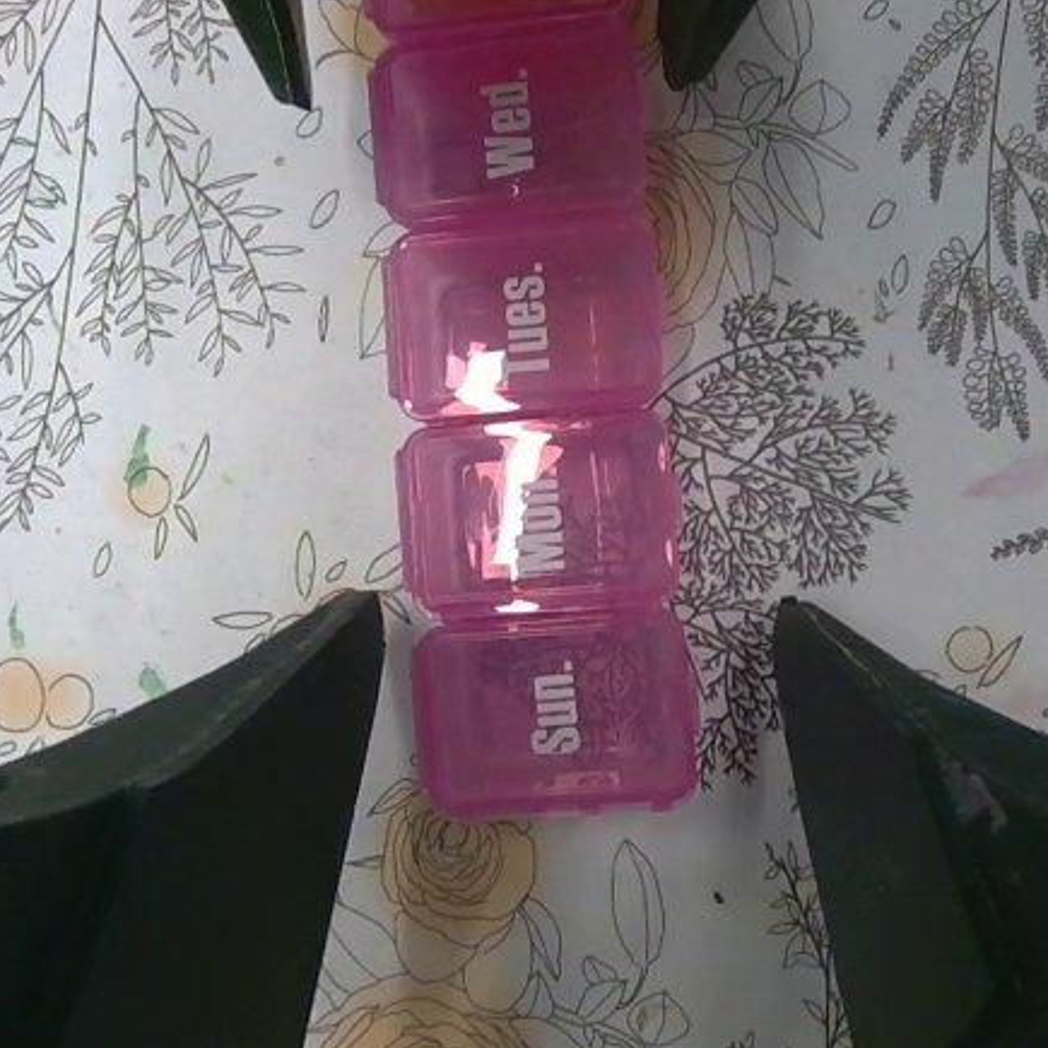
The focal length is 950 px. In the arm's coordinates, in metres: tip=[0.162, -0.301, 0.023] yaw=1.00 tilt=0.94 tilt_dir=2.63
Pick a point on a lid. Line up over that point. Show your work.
Lid: at (548, 714)
Where the gripper would land: (577, 619)
Error right in the image ≈ -0.003 m
Error up in the image ≈ -0.012 m
Image right, in the arm's axes = (cos(yaw), sin(yaw)) = (cos(1.00), sin(1.00)) = (0.540, 0.841)
Image up, in the arm's axes = (-sin(yaw), cos(yaw)) = (-0.841, 0.540)
Move = error right · image right + error up · image up = -0.003 · (0.540, 0.841) + (-0.012) · (-0.841, 0.540) = (0.008, -0.009) m
Goal = tip + move = (0.162, -0.301) + (0.008, -0.009) = (0.170, -0.310) m
Distance to move = √(0.008² + (-0.009)²) = 0.012 m
Lined up before the move (within 0.02 m)? 0.012 < 0.02, so yes
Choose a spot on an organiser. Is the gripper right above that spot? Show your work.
Organiser: at (538, 485)
Where the gripper would land: (577, 619)
Error right in the image ≈ -0.004 m
Error up in the image ≈ 0.020 m
Image right, in the arm's axes = (cos(yaw), sin(yaw)) = (cos(1.00), sin(1.00)) = (0.540, 0.841)
Image up, in the arm's axes = (-sin(yaw), cos(yaw)) = (-0.841, 0.540)
Move = error right · image right + error up · image up = -0.004 · (0.540, 0.841) + 0.020 · (-0.841, 0.540) = (-0.019, 0.007) m
Goal = tip + move = (0.162, -0.301) + (-0.019, 0.007) = (0.143, -0.294) m
Distance to move = √((-0.019)² + 0.007²) = 0.02025 m
Lined up (within 0.02 m)? 0.02025 ≥ 0.02, so no
